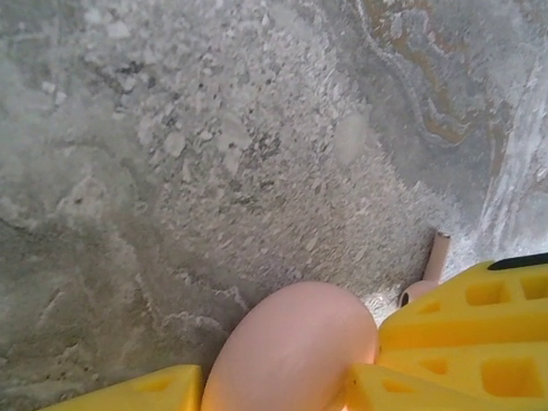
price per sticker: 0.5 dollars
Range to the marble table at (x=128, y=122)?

2.7 inches.

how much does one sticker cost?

one sticker costs 0.5 dollars.

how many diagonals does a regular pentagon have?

a regular pentagon has five diagonals.

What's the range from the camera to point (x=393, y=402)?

2.7 inches.

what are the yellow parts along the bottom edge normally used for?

gripping and picking things up

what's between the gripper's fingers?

a smooth, pinkish rounded object

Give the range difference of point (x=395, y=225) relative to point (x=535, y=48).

-1.4 inches.

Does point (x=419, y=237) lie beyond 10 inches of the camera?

No.

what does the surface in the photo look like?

it's a grey, marble-like stone surface with pale veins and speckles.

